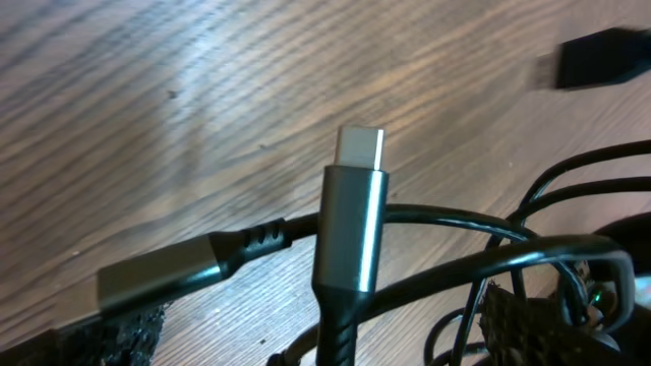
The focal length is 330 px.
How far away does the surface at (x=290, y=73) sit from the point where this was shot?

19.6 cm

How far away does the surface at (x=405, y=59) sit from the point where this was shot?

23.0 cm

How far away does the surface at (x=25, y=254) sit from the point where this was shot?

16.0 cm

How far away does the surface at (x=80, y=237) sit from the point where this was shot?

16.9 cm

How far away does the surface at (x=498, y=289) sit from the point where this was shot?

8.8 cm

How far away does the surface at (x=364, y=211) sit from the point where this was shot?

7.8 cm

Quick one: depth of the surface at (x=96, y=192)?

16.7 cm

